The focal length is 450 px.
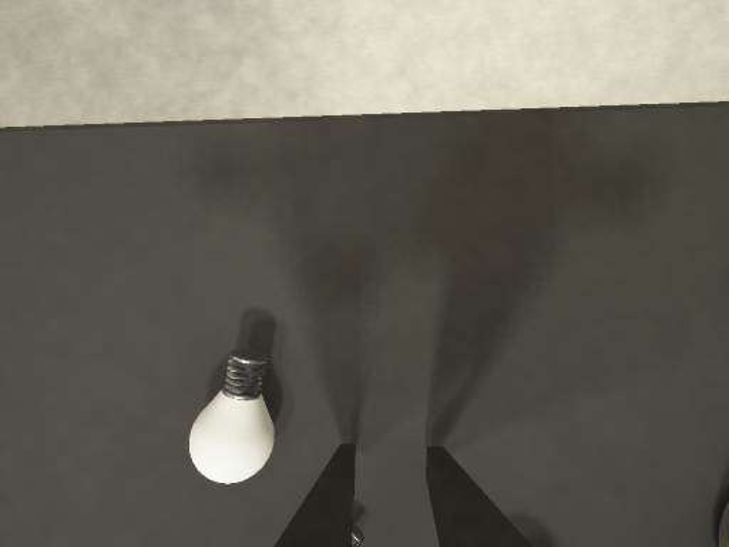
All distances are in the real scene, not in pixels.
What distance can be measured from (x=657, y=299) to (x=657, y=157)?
0.045 m

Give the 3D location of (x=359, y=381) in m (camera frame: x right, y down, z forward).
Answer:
(-0.002, 0.036, 0.148)

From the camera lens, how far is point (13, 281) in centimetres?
14.7

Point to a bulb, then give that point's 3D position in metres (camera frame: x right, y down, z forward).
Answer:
(235, 423), at (-0.037, 0.043, 0.128)

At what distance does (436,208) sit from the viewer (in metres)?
0.143

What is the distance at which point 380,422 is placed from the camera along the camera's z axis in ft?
0.490

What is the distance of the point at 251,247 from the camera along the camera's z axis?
0.145m

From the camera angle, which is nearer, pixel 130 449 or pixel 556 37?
pixel 130 449

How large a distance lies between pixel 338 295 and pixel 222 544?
9.6 centimetres

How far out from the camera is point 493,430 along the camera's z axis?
0.149m

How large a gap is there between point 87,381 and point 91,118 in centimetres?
111.1

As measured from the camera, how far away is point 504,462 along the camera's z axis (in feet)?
0.491

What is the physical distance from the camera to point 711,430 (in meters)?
0.148

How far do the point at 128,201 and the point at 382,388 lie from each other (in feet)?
0.337

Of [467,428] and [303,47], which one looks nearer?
[467,428]

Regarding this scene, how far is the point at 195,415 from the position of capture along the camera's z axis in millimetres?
150

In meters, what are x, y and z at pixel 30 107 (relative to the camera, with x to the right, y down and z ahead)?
(-0.777, -0.386, 1.036)
